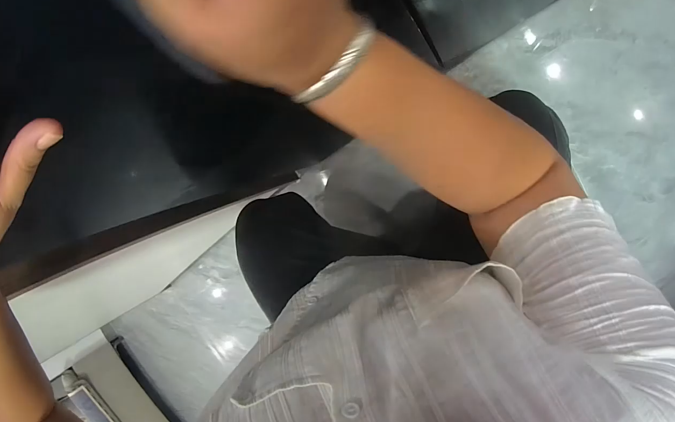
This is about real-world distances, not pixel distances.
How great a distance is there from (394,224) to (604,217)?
2.271ft

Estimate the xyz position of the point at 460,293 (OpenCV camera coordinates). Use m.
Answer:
(0.081, 0.055, 0.204)

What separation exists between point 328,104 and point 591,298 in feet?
0.632

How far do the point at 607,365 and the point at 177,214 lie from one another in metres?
0.615

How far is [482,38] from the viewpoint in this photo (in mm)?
661

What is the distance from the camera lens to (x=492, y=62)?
67.1 cm

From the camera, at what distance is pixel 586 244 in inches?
6.87

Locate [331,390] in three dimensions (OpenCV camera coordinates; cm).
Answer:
(-0.5, 11.5, 19.0)

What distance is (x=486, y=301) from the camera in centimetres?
19.4

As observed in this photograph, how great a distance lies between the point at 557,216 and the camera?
0.196m

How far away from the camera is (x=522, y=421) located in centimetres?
12.8

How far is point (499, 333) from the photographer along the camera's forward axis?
17.0 cm

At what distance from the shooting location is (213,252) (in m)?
1.219

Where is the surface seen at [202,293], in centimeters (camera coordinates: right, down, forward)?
(-57.6, 34.7, 129.5)

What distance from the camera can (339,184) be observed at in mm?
841

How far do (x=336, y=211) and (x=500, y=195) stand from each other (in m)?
0.635
